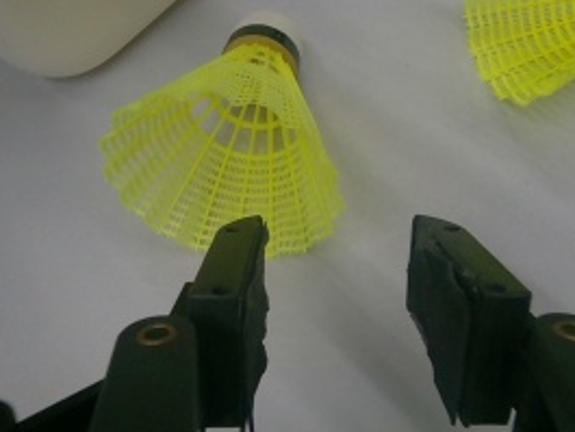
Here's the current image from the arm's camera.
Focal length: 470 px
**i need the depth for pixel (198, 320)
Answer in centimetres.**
approx. 7.1 centimetres

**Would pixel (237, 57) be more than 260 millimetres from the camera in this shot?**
no

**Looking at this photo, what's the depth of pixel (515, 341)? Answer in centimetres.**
approx. 7.0 centimetres

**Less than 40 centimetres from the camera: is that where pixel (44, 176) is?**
yes

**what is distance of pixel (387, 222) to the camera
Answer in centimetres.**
approx. 14.6 centimetres

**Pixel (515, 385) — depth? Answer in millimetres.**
approx. 70 millimetres

